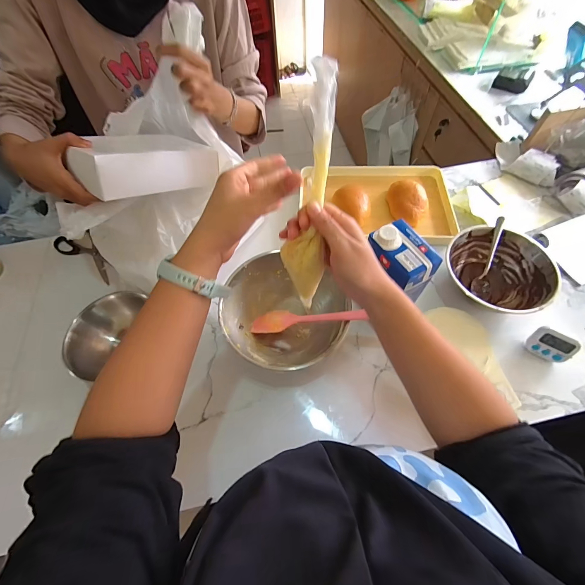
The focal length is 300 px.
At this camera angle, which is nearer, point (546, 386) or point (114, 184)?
point (114, 184)

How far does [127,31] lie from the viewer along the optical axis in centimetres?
48.8

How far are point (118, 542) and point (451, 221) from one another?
734 millimetres

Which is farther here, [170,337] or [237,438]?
[237,438]

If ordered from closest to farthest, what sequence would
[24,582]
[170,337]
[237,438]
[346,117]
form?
[24,582] < [170,337] < [237,438] < [346,117]

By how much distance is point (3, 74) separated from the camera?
490 mm

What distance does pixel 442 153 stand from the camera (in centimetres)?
107.4

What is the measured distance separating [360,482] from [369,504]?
0.063 ft

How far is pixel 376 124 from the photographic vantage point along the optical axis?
4.645 feet

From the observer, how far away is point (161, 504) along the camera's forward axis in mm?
242

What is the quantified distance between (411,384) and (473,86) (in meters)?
1.083

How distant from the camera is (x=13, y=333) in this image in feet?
1.919

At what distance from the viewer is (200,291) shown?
11.48 inches

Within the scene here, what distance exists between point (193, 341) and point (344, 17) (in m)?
2.326

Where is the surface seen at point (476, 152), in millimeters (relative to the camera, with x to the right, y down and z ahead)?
(574, -438, 917)

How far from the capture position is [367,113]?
1.440 metres

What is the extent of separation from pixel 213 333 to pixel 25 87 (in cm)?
52.3

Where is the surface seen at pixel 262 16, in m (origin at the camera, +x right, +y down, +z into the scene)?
(-0.213, -1.928, 2.063)

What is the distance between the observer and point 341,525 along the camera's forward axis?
191mm

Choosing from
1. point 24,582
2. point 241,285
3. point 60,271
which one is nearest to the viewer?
point 24,582

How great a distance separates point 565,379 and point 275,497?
56.4 centimetres

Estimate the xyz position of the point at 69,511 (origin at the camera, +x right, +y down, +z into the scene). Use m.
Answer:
(-0.151, 0.149, 0.204)

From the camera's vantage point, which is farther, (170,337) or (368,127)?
(368,127)
